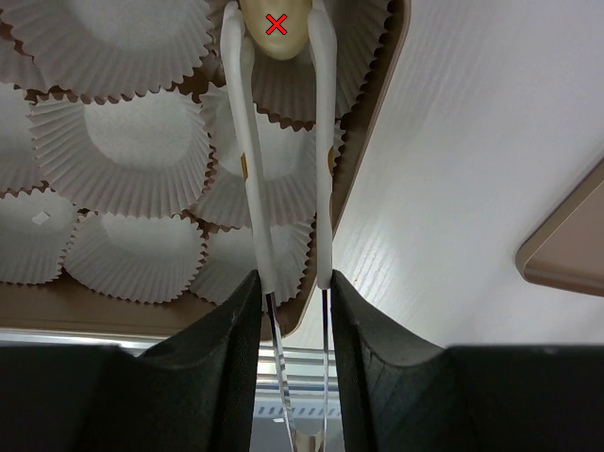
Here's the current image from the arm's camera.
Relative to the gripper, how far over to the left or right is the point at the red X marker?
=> 0.005 metres to the left
